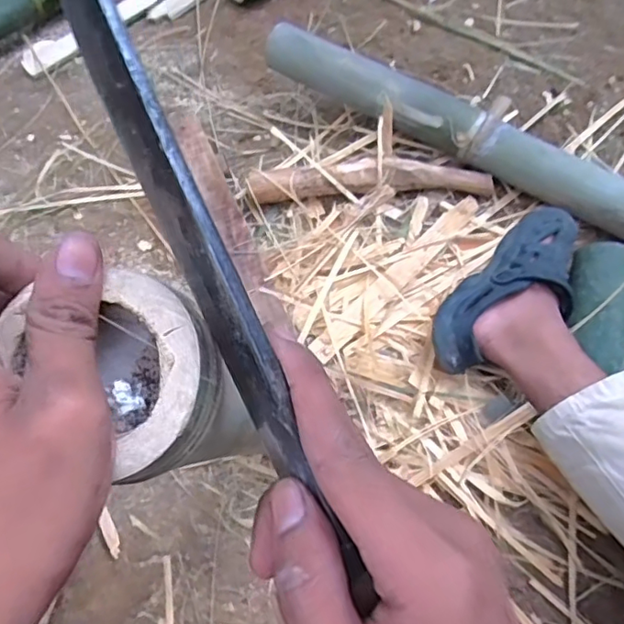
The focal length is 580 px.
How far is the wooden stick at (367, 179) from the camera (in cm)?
82.9
